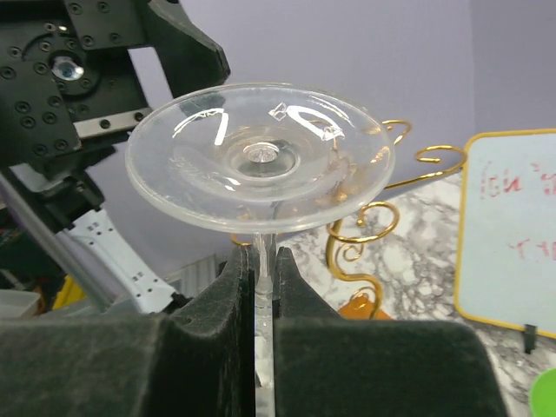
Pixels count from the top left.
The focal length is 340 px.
the spot at pixel (222, 375) distance from lens - 0.063m
distance camera to the spot at pixel (530, 331) - 0.455m
range the spot at pixel (530, 331) to the spot at pixel (179, 37) - 0.543m
farther of the spot at pixel (179, 37) and the spot at pixel (484, 208) - The spot at pixel (484, 208)
camera range to the spot at pixel (201, 257) - 0.887m
